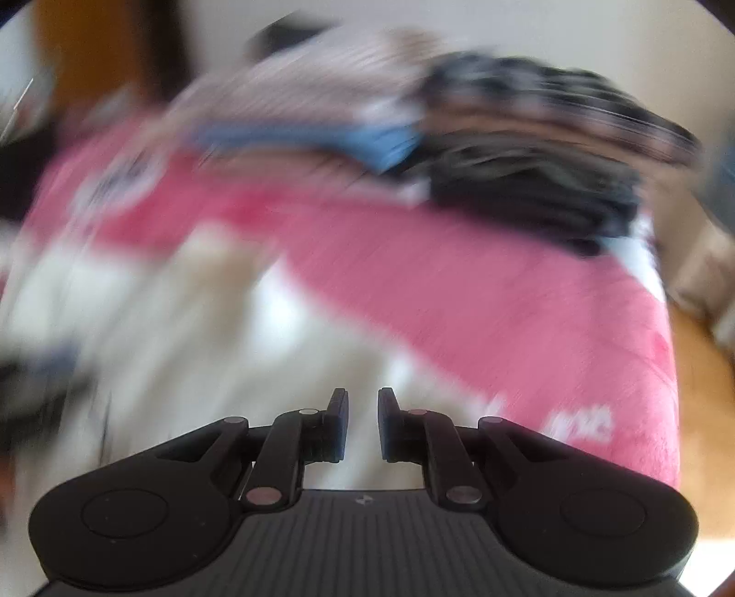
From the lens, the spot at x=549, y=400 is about 19.2 cm away.
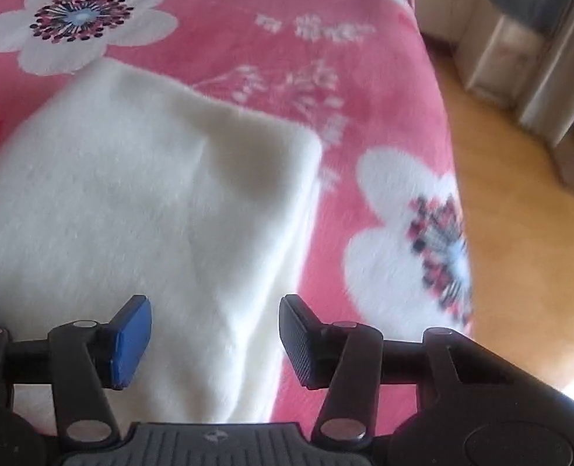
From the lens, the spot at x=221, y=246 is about 24.2 cm away.
